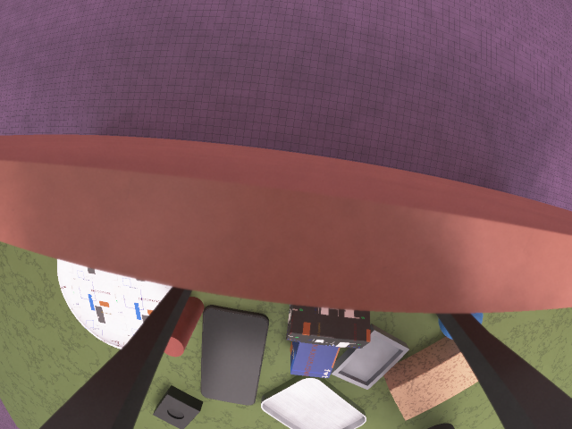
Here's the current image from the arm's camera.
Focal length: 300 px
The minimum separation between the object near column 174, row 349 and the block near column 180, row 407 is 13.9 cm.
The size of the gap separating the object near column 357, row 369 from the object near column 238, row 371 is 8.7 cm.
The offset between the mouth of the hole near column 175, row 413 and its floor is 0.4 cm.
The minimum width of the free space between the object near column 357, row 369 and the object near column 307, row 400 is 1.8 cm.
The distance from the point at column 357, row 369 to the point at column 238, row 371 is 15.2 cm.
